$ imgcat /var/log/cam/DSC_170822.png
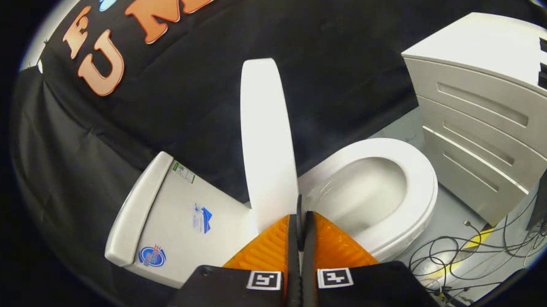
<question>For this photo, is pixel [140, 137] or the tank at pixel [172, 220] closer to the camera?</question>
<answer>Going with the tank at pixel [172, 220].</answer>
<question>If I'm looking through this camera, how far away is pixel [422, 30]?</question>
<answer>I'd estimate 69.5 centimeters.</answer>
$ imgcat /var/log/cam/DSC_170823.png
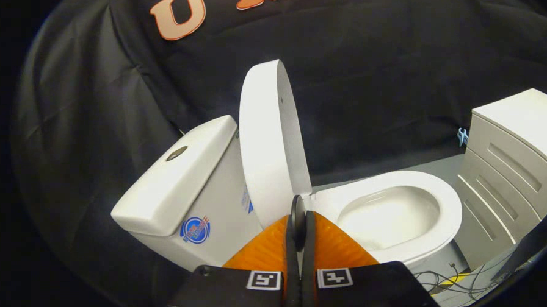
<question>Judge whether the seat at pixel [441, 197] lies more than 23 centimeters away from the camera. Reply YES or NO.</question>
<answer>YES</answer>
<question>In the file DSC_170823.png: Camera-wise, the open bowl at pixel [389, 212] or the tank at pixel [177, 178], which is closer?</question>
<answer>The tank is nearer.</answer>
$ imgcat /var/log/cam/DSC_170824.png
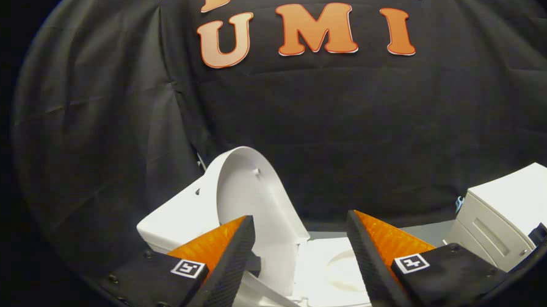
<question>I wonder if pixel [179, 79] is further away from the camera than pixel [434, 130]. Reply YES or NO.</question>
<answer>YES</answer>
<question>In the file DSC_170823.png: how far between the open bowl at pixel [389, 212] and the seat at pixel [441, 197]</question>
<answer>Close to 16.1 centimeters.</answer>
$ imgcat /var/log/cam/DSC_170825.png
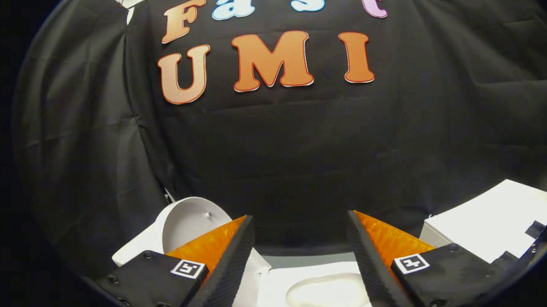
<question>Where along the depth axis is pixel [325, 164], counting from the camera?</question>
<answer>Estimated at 99.2 centimeters.</answer>
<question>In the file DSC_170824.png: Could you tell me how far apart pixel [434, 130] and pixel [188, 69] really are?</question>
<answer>Roughly 147.7 centimeters in a straight line.</answer>
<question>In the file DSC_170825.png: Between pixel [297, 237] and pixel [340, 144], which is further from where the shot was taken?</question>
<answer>Farther: pixel [297, 237]</answer>
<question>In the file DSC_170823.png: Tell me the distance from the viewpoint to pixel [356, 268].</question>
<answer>Estimated at 6.8 centimeters.</answer>
